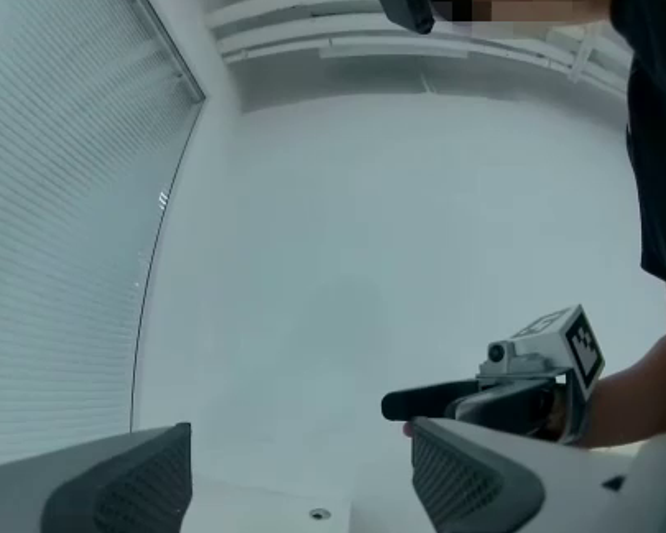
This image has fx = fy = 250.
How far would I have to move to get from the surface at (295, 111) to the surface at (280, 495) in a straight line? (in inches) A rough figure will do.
About 72 in.
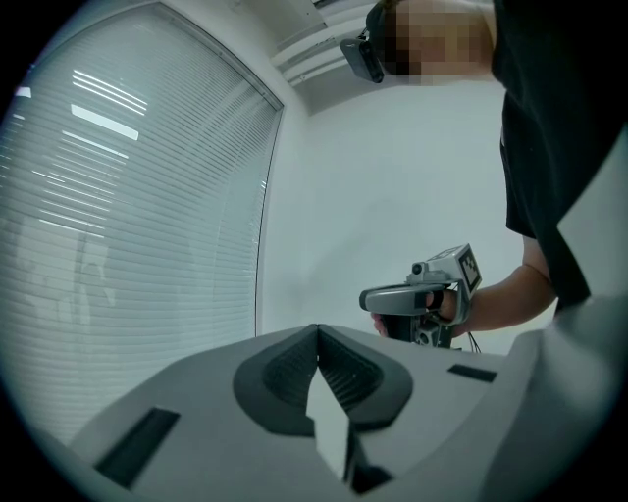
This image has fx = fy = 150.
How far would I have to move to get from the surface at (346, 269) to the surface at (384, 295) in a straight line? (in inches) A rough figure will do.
About 21 in.
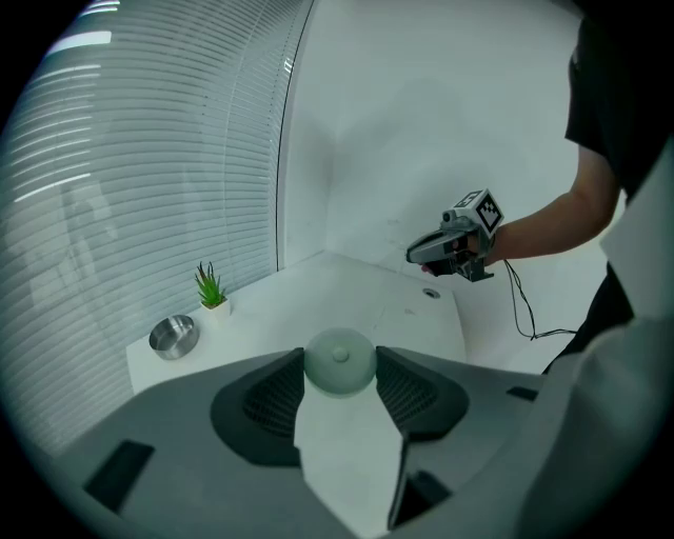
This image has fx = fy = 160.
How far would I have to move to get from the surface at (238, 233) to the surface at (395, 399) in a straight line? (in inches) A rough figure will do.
About 20 in.
